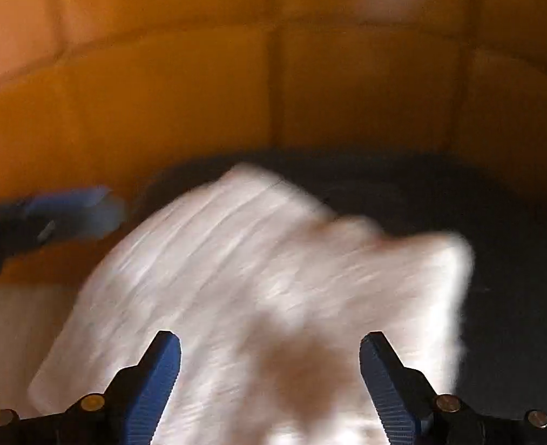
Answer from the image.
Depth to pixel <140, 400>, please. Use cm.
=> 7.3
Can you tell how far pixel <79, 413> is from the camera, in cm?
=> 6.1
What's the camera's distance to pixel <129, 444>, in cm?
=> 6.0
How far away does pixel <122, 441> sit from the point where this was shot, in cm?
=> 5.9
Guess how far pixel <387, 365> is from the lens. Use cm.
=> 9.0
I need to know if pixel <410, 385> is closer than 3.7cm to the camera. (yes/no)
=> no
